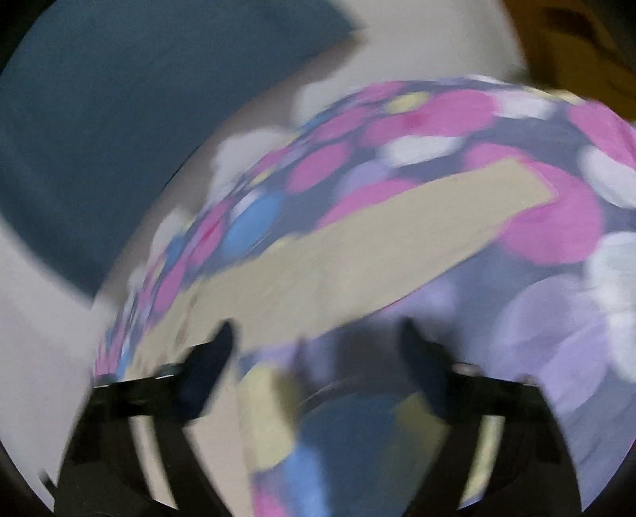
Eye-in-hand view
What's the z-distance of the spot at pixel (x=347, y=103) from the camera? 60.8 cm.
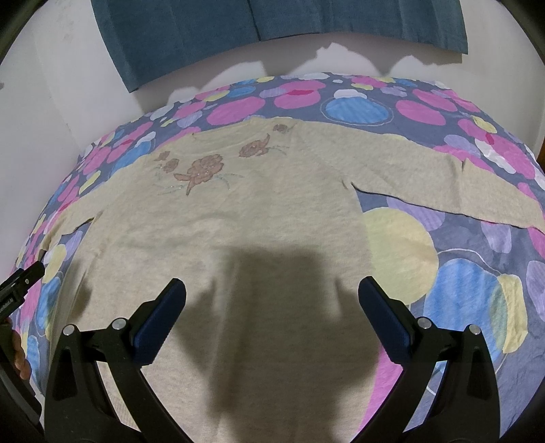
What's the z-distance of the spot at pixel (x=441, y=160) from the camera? 24.2 cm.
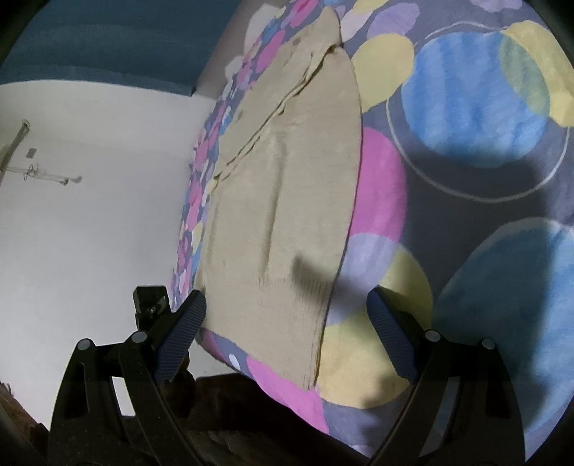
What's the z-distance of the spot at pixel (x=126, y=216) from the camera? 109.3 cm.
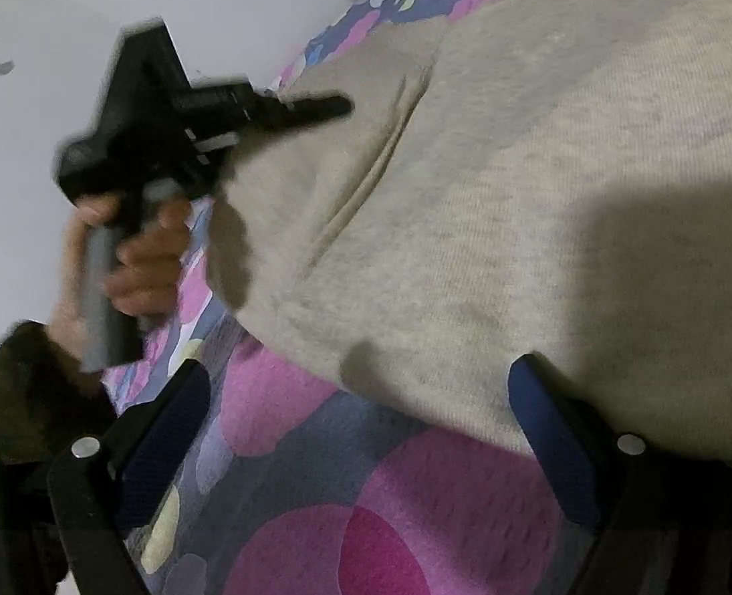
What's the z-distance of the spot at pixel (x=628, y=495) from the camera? 5.7 cm.
